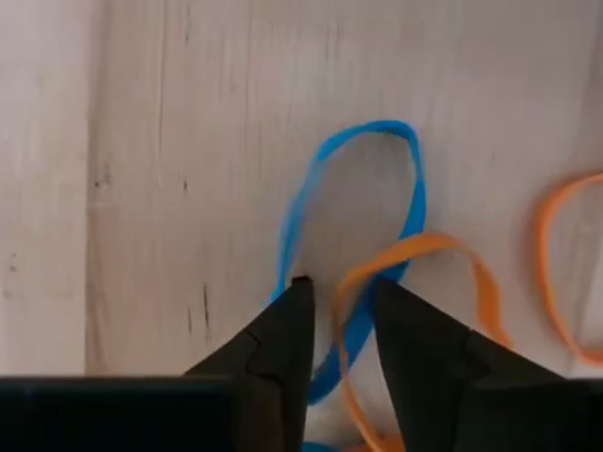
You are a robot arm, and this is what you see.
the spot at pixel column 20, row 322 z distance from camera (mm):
102
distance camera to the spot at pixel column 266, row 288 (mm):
103
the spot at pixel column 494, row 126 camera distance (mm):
99
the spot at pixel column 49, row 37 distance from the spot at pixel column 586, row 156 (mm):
132
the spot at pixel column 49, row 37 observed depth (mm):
92
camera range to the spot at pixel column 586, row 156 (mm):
101
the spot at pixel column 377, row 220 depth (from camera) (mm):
101
